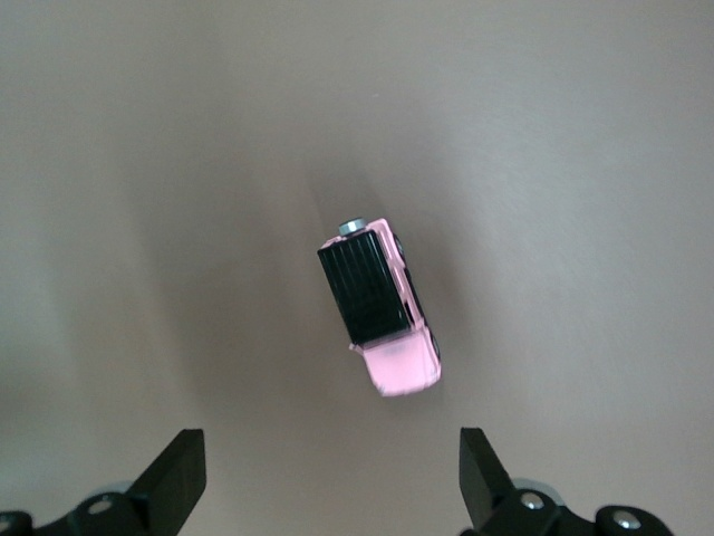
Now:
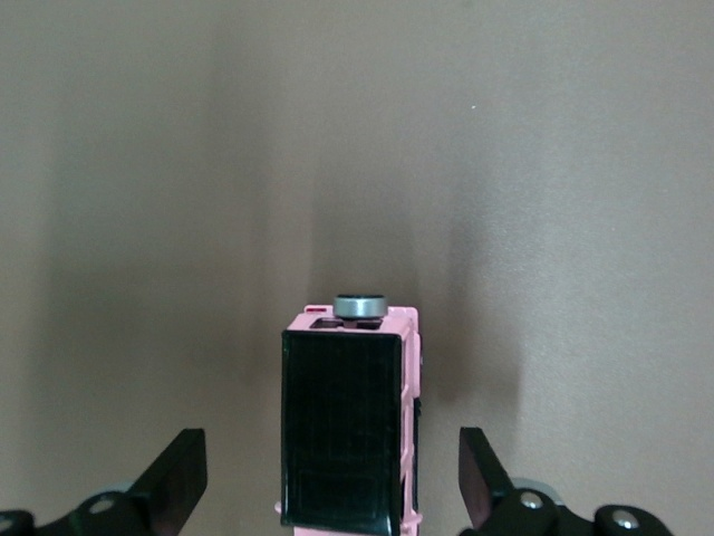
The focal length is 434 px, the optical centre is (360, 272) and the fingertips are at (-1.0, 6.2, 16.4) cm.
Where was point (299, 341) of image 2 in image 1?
[327, 253]
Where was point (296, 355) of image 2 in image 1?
[328, 260]
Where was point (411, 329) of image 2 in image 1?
[382, 228]
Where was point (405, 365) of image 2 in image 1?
[385, 246]
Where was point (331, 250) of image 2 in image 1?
[328, 206]
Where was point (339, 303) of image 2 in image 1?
[341, 229]
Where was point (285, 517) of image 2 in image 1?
[353, 344]
